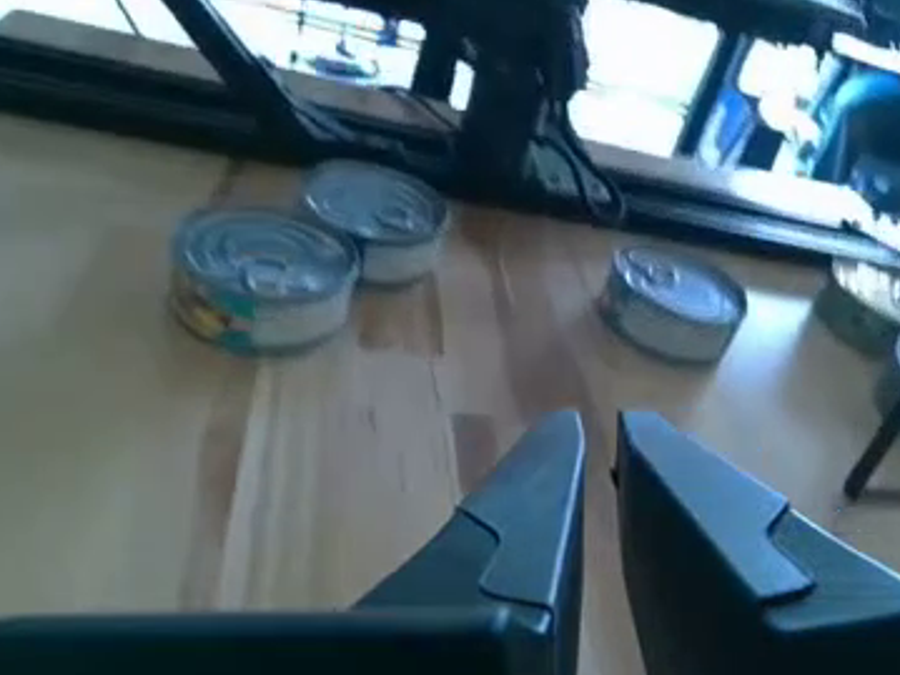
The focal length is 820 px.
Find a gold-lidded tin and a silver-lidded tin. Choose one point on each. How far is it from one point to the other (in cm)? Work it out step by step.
Gold-lidded tin: at (362, 199), depth: about 45.4 cm
Silver-lidded tin: at (670, 299), depth: about 46.4 cm
Difference across the image: about 18.2 cm
Depth difference = 46.4 - 45.4 = 1.0 cm
Straight-line distance = sqrt(difference across the image^2 + depth difference^2) = sqrt(18.2^2 + 1.0^2) = 18.2 cm
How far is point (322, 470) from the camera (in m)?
0.323
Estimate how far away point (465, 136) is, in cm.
54.7
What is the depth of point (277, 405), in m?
0.345
